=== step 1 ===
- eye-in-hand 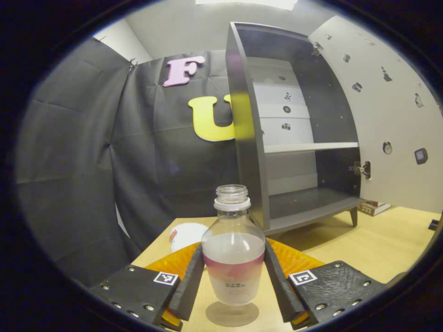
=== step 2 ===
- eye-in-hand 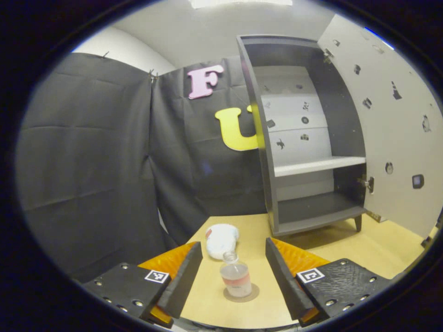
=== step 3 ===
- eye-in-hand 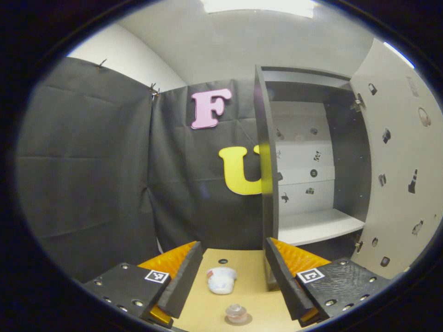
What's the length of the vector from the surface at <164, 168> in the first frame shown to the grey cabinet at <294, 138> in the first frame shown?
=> The estimated distance from the grey cabinet at <294, 138> in the first frame shown to the surface at <164, 168> in the first frame shown is 666 mm.
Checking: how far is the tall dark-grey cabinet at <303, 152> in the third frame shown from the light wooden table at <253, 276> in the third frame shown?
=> The real-world distance between the tall dark-grey cabinet at <303, 152> in the third frame shown and the light wooden table at <253, 276> in the third frame shown is approximately 749 mm.
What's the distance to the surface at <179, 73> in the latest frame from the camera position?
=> The depth of the surface at <179, 73> in the latest frame is 2051 mm.
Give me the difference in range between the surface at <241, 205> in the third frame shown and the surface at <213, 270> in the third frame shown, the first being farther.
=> Relative to the surface at <213, 270> in the third frame shown, the surface at <241, 205> in the third frame shown is further back by 321 mm.
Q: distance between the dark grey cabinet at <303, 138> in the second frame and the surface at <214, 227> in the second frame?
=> Between the dark grey cabinet at <303, 138> in the second frame and the surface at <214, 227> in the second frame, the distance is 605 mm.
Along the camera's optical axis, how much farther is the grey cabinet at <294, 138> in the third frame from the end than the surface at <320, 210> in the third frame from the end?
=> How much farther the grey cabinet at <294, 138> in the third frame from the end is than the surface at <320, 210> in the third frame from the end from the camera: 269 mm.
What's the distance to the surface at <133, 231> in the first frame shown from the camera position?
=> The distance between the lens and the surface at <133, 231> in the first frame shown is 712 mm.
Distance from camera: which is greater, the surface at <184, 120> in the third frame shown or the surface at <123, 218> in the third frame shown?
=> Between the surface at <184, 120> in the third frame shown and the surface at <123, 218> in the third frame shown, the object deeper in the scene is the surface at <184, 120> in the third frame shown.
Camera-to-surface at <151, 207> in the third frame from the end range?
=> The distance between the camera and the surface at <151, 207> in the third frame from the end comes out to 733 mm.
